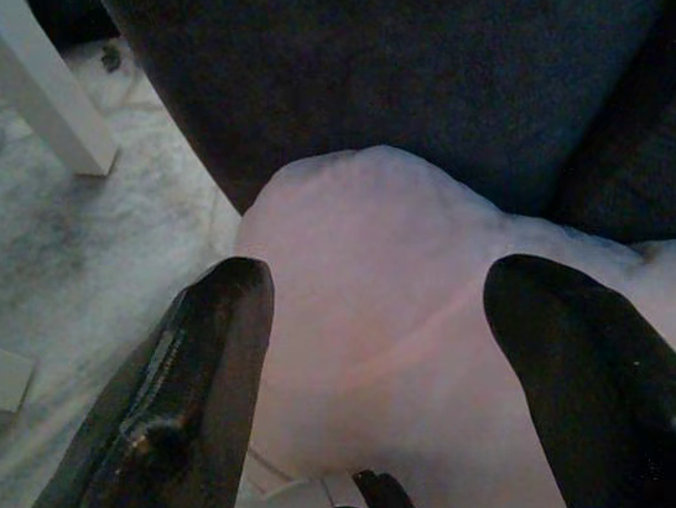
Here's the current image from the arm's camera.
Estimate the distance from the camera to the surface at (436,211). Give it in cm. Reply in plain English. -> 23.6 centimeters or so.
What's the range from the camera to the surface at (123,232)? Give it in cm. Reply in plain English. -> About 62.0 centimeters.
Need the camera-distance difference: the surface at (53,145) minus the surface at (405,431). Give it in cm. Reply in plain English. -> By about 35.1 centimeters.
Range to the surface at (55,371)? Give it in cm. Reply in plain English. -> Maybe 54.2 centimeters.
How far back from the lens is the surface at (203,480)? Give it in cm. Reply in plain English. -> Estimated at 6.3 centimeters.
